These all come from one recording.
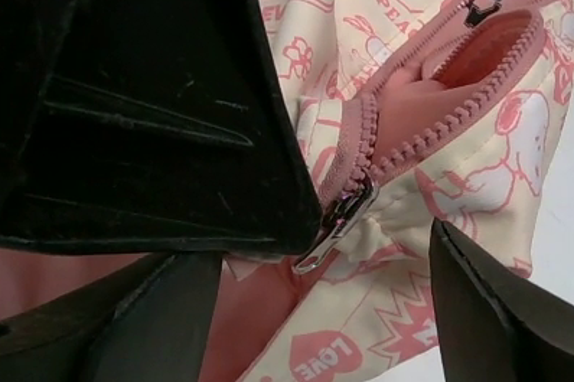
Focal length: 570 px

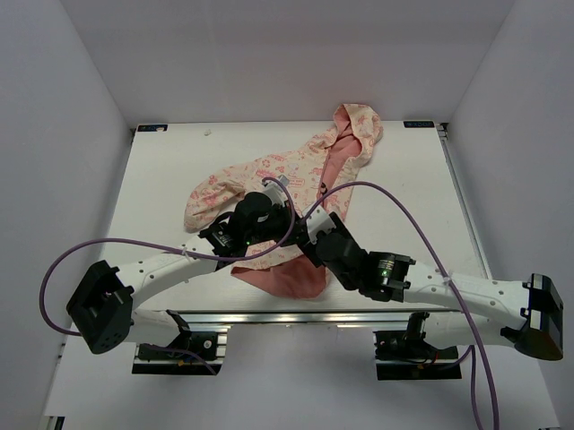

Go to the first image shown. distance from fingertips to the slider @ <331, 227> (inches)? About 0.1 inches from the slider @ <331, 227>.
